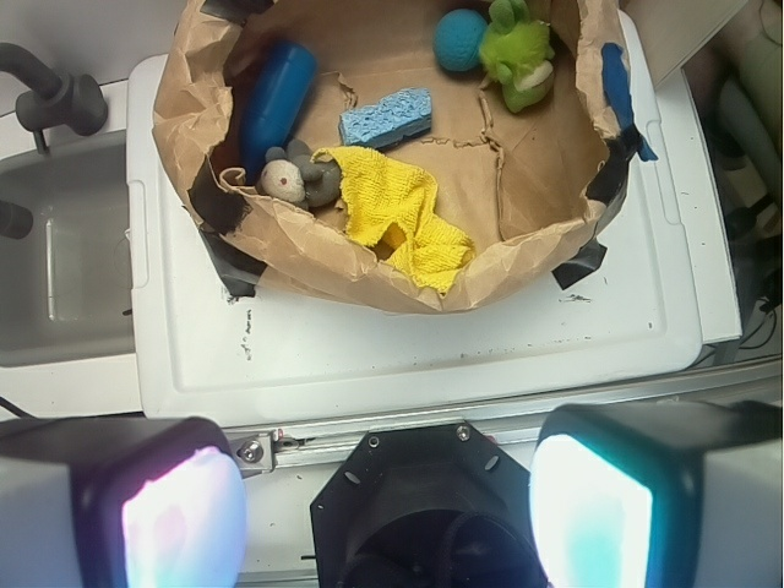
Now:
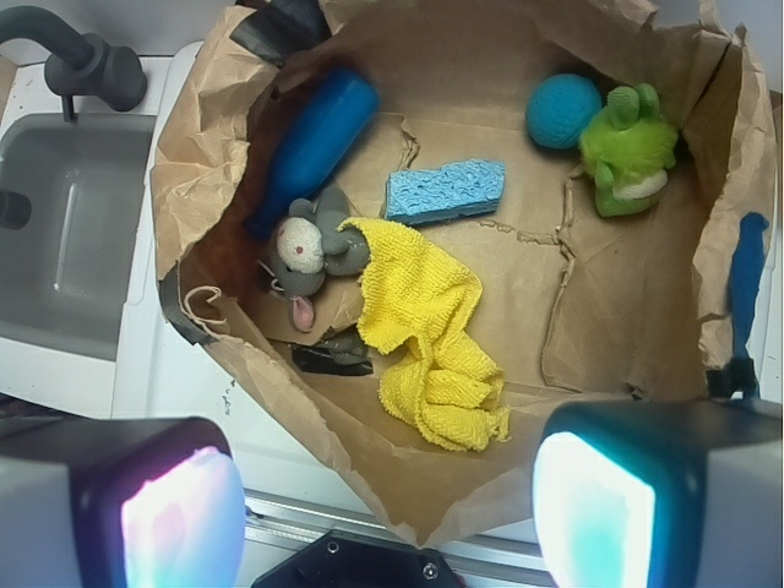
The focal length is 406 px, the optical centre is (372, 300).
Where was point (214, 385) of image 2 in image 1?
[232, 336]
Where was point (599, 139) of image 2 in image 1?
[492, 45]
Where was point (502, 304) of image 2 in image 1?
[457, 199]
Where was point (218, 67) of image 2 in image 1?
[196, 33]
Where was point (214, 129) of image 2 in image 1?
[201, 81]
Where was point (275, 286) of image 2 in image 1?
hidden
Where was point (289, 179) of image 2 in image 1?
[260, 137]
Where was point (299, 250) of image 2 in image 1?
[283, 181]
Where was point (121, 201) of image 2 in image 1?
[100, 223]
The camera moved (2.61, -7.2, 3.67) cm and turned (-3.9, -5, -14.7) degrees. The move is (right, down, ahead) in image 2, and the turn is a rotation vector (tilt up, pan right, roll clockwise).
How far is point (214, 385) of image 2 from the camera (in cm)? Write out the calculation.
Same point in image 1: (232, 336)
Lens distortion: small
Without the rotation = (232, 336) rotated by (3.9, 5, 14.7) degrees = (269, 277)
Parallax in y = 277 - 385 = -108 px
Pixels from centre = 277 - 300 = -23 px
Depth = (focal length · move down - pixels from centre · move ahead) / parallax = (406 · (-7.2) - (-23) · 3.67) / (-108) = (-2923.2 - (-84.41)) / (-108) = -2838.79 / (-108) = 26.3 cm
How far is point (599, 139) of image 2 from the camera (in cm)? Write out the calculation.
Same point in image 1: (492, 45)
Lens distortion: too large to triangulate
Depth by eye ≈ 19.5 cm
